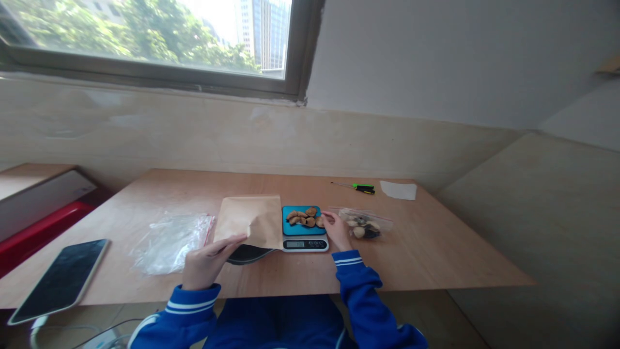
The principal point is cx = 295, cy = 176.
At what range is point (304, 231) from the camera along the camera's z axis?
445 millimetres

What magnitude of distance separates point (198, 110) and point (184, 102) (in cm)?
4.1

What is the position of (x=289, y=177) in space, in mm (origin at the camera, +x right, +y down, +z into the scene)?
(-29, 9, 703)

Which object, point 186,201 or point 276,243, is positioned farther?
point 186,201

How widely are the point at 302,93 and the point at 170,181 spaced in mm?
634

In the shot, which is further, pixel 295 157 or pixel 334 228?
pixel 295 157

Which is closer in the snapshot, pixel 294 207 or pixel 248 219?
pixel 248 219

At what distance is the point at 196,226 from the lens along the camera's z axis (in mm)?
431

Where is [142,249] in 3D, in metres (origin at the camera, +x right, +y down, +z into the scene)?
(-0.364, 0.235, 0.368)

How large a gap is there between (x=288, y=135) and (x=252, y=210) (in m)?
0.36

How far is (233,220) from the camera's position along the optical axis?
38.7 centimetres

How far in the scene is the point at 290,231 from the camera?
0.44 metres

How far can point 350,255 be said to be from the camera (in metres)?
0.34

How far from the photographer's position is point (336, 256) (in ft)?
1.13

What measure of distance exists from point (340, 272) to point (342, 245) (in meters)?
0.07

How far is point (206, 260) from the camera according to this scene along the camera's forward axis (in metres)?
0.25

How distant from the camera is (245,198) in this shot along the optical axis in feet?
1.58

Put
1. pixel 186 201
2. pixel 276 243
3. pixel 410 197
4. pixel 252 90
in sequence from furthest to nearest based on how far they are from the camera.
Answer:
pixel 410 197, pixel 186 201, pixel 252 90, pixel 276 243

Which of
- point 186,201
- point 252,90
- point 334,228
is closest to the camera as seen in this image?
point 334,228

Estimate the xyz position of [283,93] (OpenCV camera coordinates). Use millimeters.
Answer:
(-36, -330, 465)

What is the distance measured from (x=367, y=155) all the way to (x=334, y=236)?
45.4cm

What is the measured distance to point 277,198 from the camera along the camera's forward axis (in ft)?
1.66

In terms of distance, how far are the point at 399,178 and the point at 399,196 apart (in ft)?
0.52
